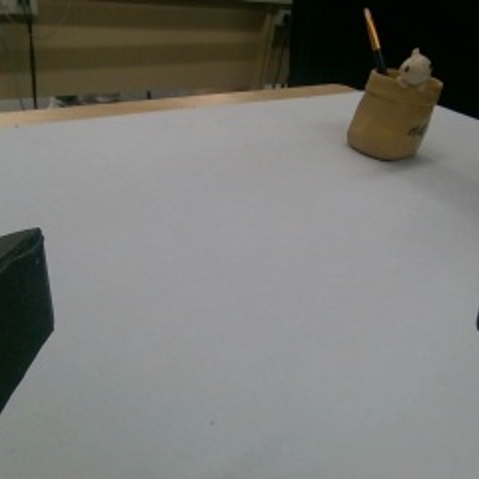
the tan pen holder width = 7 cm
